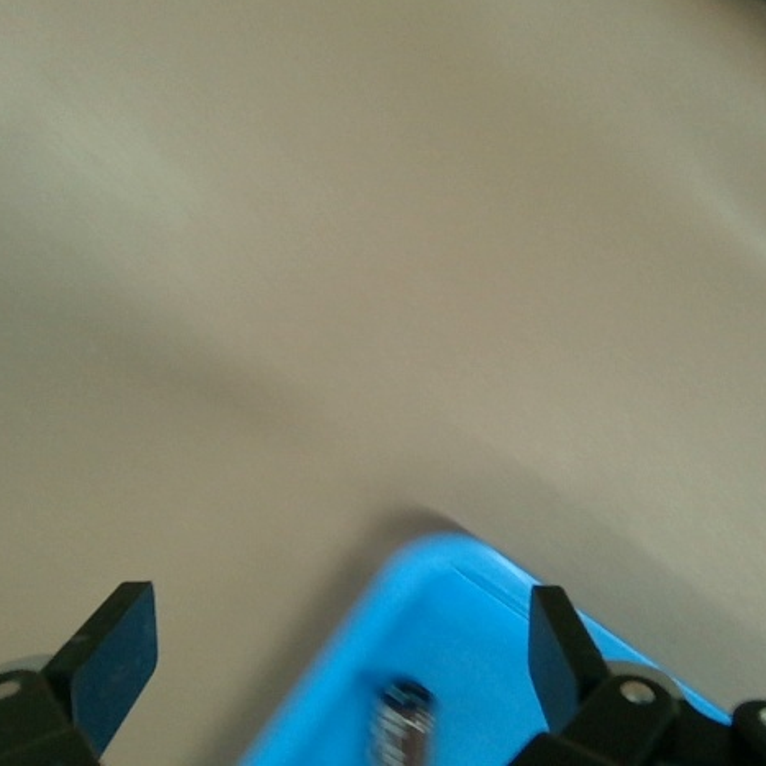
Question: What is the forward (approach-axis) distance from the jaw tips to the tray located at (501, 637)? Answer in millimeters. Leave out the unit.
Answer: 164

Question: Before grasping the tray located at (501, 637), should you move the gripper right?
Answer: yes

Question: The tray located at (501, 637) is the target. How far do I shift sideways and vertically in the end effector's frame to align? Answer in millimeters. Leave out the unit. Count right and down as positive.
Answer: (73, 89)

